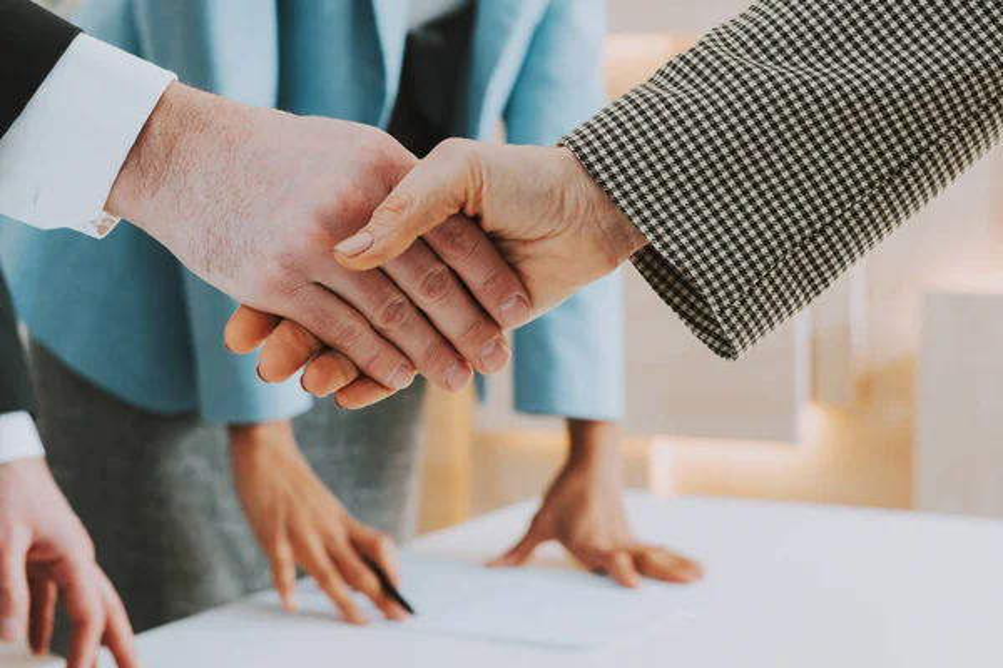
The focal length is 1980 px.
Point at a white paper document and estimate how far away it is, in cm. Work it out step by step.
Position in the image: (527, 605)
Edge pixels: (300, 595), (697, 612)
Size in the image = sqrt((697 - 300)^2 + (612 - 595)^2) = 397 px
Actual size ≈ 29.0 cm
Distance = focal length * actual size / size in the image = 1980 * 29.0 / 397 = 144.6 cm
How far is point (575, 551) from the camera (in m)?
1.557
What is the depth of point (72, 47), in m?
1.317
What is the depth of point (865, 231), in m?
1.364
